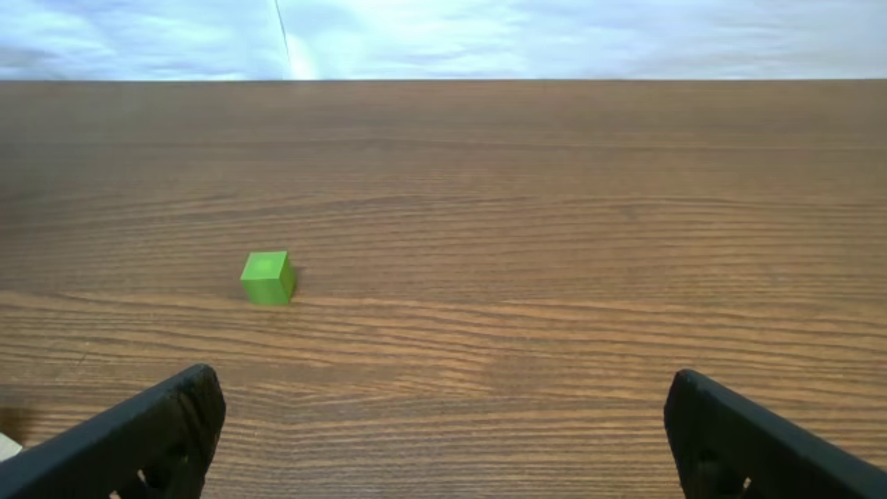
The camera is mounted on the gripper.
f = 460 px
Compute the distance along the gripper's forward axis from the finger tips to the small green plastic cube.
Something like 18.9 centimeters.
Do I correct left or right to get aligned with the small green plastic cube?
Left for the small green plastic cube.
